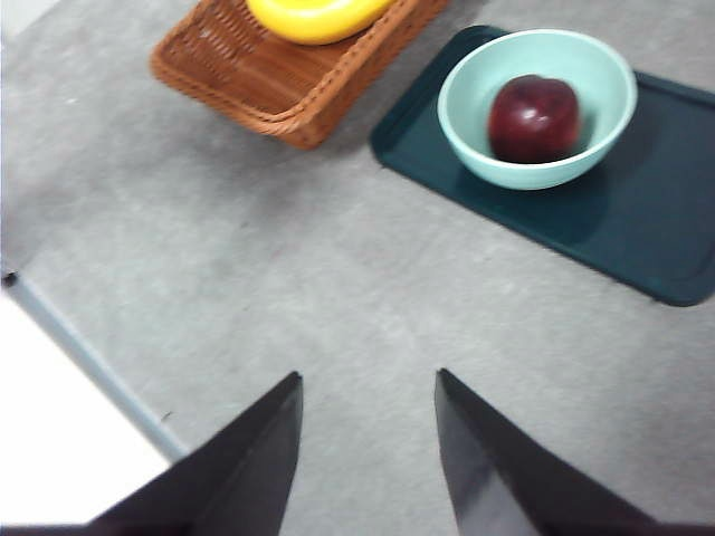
(1) What does the green bowl at (x=472, y=103) measure across (meters)? Format: JSON
Solution: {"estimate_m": 0.121}
(2) How much distance lies between the green bowl at (x=472, y=103) and the dark tray at (x=626, y=235), point to point (meters)? Format: JSON
Solution: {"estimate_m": 0.141}
(3) How far does the dark tray at (x=626, y=235) lie from the point of view of this shot (meters)? Format: JSON
Solution: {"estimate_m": 0.330}
